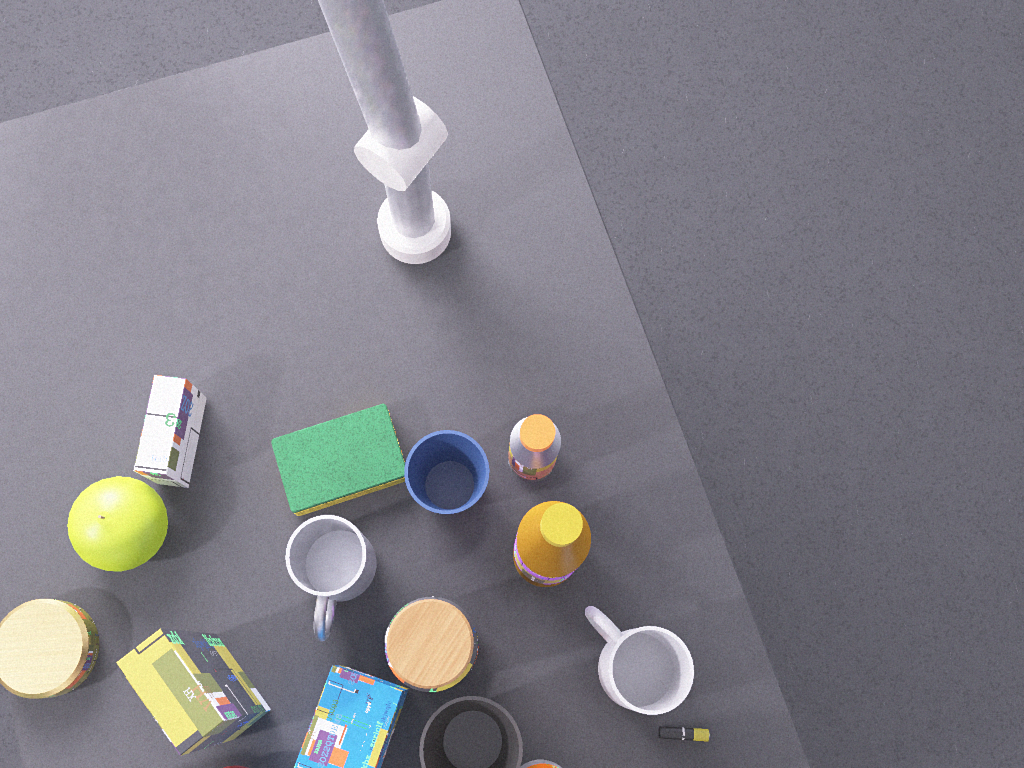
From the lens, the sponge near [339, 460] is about 985 millimetres away.
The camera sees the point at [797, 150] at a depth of 1800 millimetres.
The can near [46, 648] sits 932 millimetres from the camera.
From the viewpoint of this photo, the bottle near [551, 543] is 780 millimetres away.
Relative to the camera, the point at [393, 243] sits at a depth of 1035 millimetres.
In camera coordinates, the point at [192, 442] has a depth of 999 millimetres.
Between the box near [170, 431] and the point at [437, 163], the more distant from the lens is the point at [437, 163].
